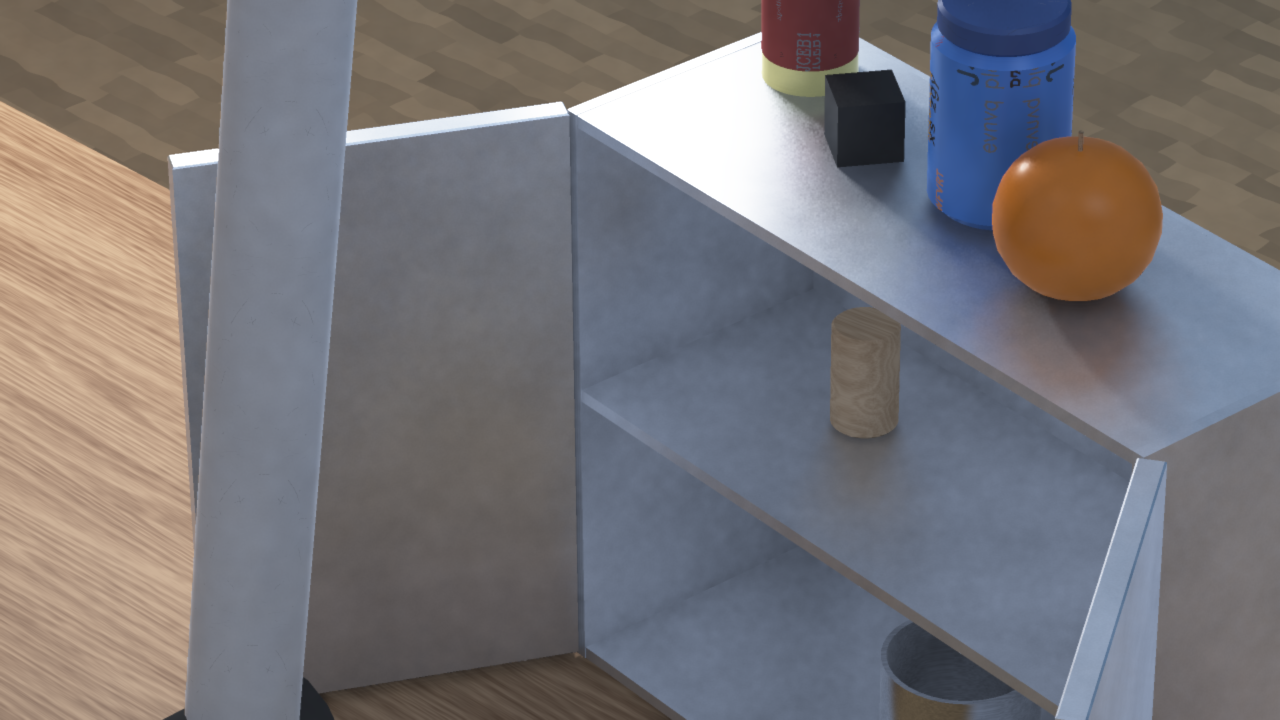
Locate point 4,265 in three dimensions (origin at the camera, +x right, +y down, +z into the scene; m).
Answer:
(-0.400, -0.059, 3.101)

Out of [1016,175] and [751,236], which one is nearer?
[1016,175]

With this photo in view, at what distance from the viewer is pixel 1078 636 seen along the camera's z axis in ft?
8.017

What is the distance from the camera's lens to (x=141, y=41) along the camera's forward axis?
5.033 m

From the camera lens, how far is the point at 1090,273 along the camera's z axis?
235.2cm

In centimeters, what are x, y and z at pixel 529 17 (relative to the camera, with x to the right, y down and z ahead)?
(-11.4, -35.2, 507.0)

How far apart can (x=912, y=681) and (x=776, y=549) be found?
19.6 cm

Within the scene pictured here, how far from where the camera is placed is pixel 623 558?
2.719 m

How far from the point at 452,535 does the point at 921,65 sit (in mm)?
2371

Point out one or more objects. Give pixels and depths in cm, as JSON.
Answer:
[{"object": "jar", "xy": [994, 96], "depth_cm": 240.1}]

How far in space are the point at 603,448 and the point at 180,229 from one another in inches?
11.15

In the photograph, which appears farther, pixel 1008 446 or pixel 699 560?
pixel 699 560

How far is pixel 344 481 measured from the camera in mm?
2634

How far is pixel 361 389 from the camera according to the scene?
2606 millimetres

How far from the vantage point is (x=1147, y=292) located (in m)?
2.397

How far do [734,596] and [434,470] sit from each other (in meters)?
0.218

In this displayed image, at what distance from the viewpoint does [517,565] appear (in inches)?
105.99

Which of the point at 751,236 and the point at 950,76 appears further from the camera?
the point at 751,236
